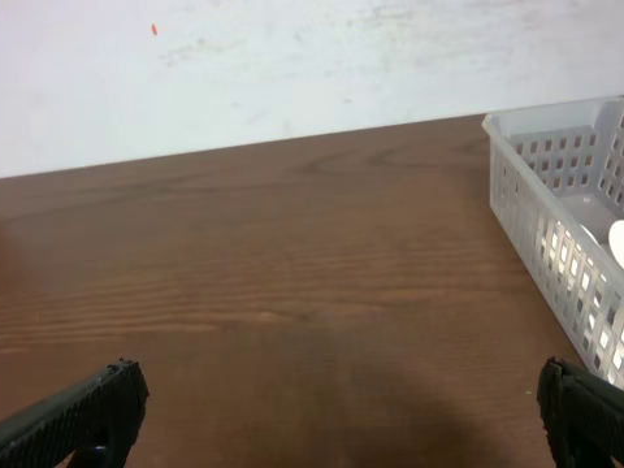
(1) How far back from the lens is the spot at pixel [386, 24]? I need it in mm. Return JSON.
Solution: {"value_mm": 522}
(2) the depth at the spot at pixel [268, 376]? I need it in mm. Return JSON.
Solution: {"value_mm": 292}
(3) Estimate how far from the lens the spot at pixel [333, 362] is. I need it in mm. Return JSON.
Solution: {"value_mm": 292}
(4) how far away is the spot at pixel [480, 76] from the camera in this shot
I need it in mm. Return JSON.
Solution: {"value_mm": 557}
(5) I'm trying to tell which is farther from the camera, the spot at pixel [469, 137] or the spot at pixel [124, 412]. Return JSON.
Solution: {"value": "spot at pixel [469, 137]"}
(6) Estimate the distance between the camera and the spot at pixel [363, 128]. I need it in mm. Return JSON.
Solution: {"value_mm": 605}
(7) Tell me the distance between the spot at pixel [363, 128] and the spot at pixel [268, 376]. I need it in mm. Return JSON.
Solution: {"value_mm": 414}
